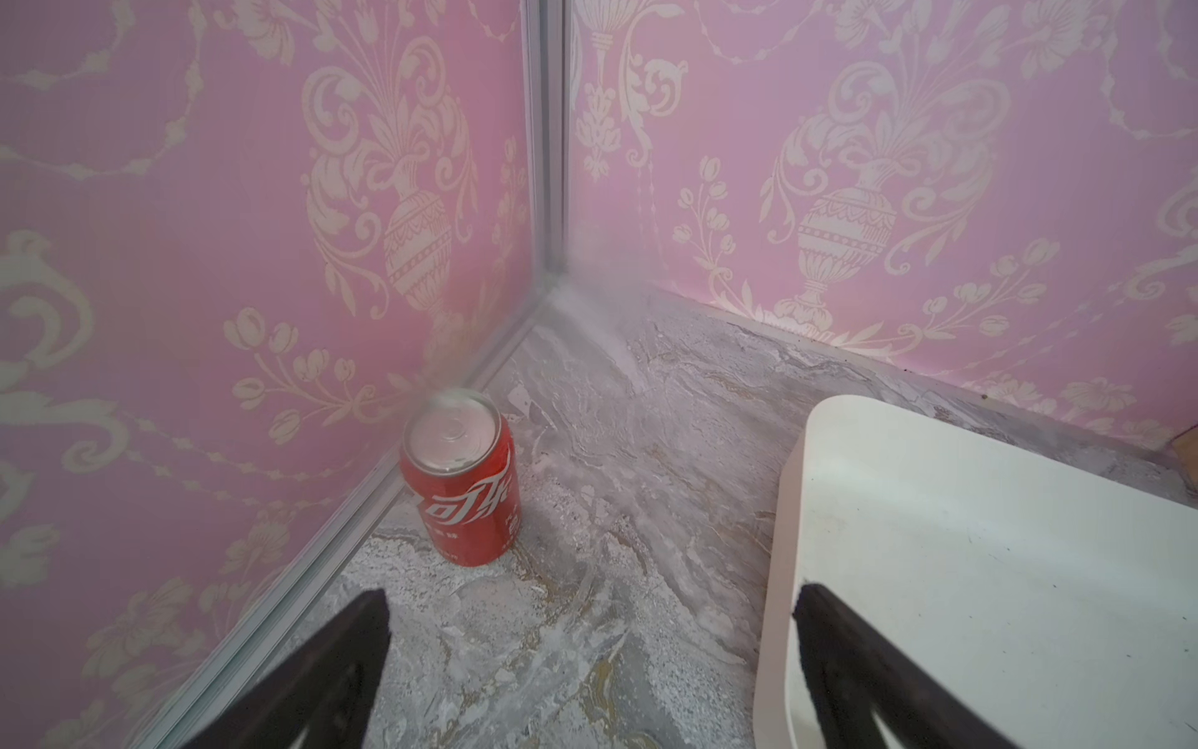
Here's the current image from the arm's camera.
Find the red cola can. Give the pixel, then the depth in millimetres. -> x=464, y=480, 221 mm
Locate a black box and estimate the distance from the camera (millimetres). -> No black box in this image.
